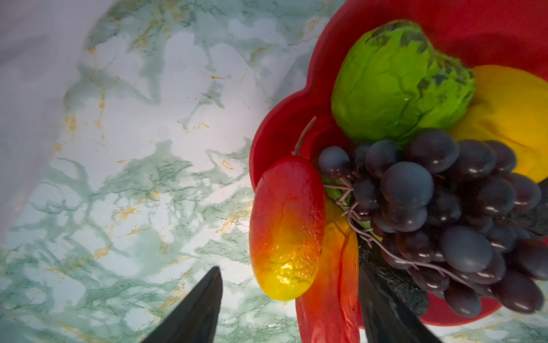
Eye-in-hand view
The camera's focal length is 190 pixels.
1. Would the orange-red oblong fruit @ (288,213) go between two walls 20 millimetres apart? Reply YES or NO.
NO.
